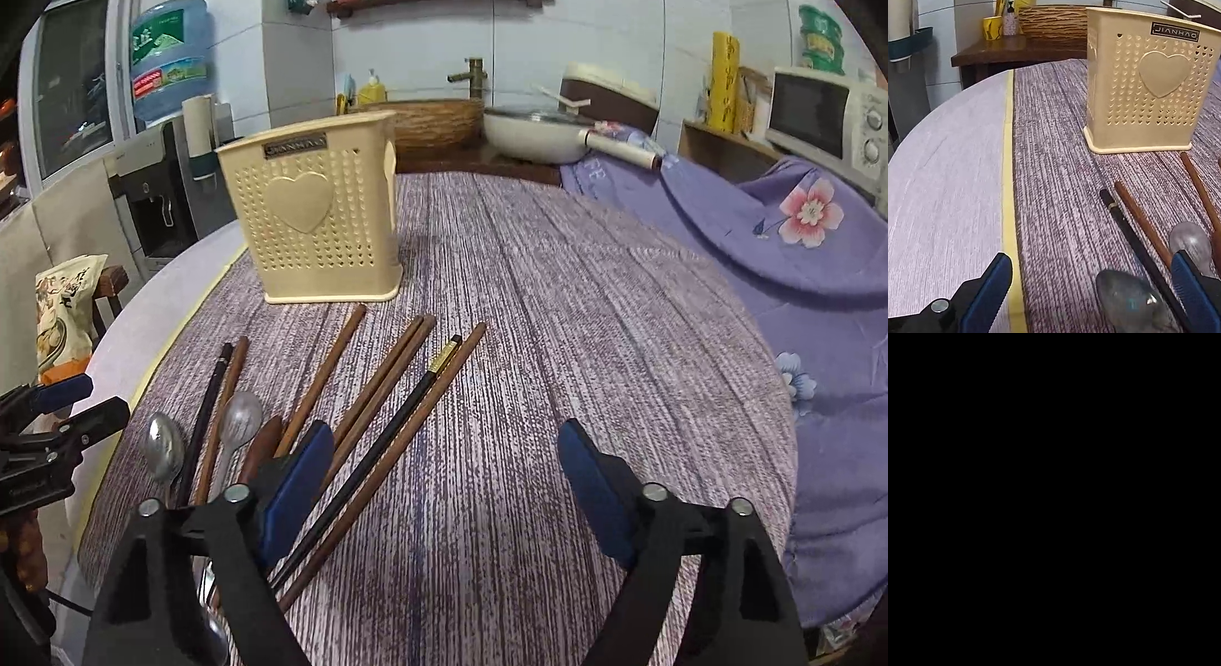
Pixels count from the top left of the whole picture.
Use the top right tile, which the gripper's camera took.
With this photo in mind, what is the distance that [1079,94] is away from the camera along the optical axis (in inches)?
16.49

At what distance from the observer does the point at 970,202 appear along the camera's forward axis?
0.736 ft

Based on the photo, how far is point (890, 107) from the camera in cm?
70.0

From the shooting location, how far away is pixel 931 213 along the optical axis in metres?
0.213

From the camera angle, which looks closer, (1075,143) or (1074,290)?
(1074,290)

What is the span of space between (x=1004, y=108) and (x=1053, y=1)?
0.946 meters

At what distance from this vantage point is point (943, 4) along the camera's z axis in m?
0.708

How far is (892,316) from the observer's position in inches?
5.22

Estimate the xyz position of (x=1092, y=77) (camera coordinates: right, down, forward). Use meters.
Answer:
(0.036, -0.091, 0.243)

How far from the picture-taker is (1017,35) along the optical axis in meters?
1.005

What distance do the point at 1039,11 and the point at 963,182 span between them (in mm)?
695

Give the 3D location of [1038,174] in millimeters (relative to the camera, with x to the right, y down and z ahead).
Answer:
(-16, 8, 252)

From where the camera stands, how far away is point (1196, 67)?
0.216 m

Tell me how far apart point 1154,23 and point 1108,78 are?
70 mm

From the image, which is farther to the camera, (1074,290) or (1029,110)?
(1029,110)

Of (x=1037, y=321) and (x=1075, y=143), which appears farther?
(x=1075, y=143)

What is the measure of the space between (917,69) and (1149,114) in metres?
0.899
